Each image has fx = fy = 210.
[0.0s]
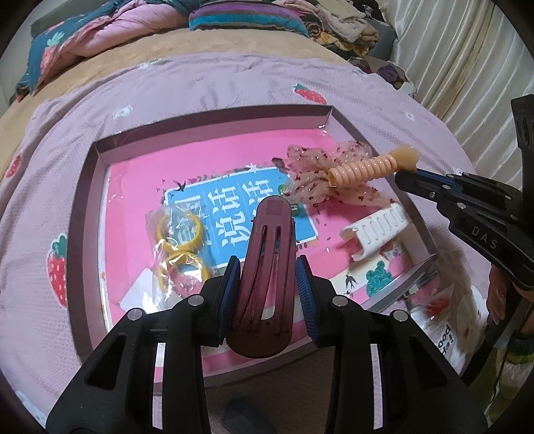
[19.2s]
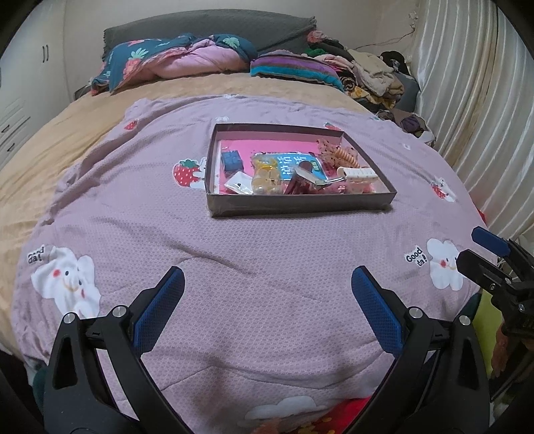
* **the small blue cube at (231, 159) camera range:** 318 mm
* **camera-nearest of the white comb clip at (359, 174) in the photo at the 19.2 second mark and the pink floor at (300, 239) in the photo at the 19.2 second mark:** the pink floor
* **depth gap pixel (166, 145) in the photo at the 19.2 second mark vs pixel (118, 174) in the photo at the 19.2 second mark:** 65 mm
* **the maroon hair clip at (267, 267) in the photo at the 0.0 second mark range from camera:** 116 mm
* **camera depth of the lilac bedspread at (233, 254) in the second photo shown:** 230 mm
